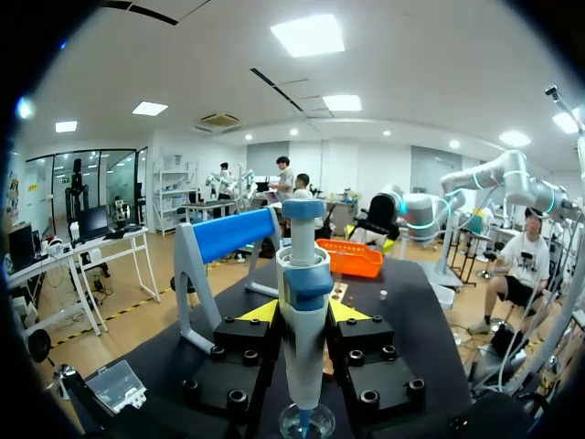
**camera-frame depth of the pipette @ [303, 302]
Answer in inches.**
Its depth is about 3.2 inches.

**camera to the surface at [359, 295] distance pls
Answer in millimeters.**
That's 580 millimeters.

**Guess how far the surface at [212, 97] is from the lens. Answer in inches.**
About 96.7 inches from the camera.

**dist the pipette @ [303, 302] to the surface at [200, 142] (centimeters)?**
I'd say 590.2 centimeters.

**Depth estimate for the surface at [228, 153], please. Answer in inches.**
About 227.6 inches.

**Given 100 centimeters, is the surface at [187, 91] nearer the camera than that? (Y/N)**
N.

